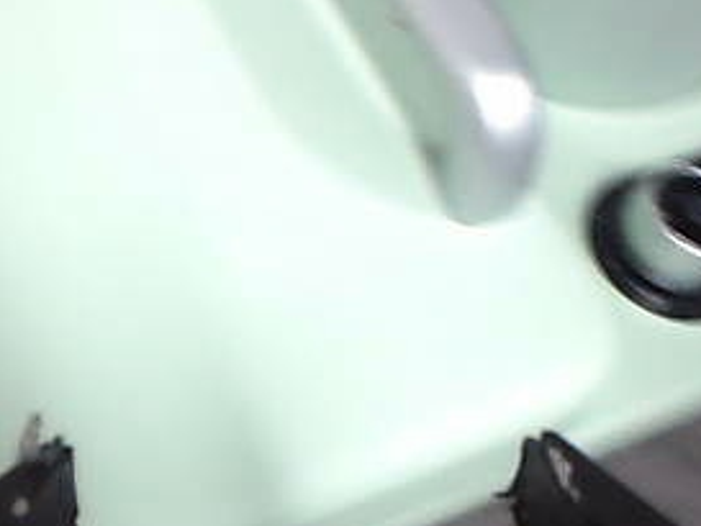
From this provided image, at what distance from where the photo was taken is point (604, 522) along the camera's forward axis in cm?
10.1

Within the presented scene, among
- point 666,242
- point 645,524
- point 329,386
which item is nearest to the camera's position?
point 645,524

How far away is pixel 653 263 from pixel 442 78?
0.09 meters

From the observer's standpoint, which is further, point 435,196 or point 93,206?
point 435,196

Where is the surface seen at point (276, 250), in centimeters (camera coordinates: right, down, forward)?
(-1.8, -0.3, 27.6)

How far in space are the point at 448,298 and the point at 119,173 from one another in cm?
8.4

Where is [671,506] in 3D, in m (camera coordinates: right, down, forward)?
(0.100, 0.076, 0.377)

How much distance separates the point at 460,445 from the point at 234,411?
5.4 centimetres

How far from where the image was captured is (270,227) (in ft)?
0.91

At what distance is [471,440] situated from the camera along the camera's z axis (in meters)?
0.27

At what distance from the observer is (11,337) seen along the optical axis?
0.813 ft

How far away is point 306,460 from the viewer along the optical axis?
254 mm

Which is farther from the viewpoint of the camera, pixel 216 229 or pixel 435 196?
pixel 435 196

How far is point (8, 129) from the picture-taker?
27.5 cm

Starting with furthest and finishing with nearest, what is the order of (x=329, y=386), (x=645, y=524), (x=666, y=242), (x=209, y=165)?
(x=666, y=242), (x=209, y=165), (x=329, y=386), (x=645, y=524)

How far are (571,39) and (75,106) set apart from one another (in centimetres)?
15.3

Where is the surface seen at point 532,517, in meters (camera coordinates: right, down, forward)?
(0.018, 0.025, 0.117)

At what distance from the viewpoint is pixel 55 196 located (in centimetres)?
26.9

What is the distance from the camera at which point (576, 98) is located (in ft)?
1.23

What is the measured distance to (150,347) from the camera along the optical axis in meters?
0.26

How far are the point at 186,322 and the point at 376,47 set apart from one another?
0.10 m

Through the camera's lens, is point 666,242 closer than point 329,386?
No

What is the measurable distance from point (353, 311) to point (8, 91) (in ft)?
0.33
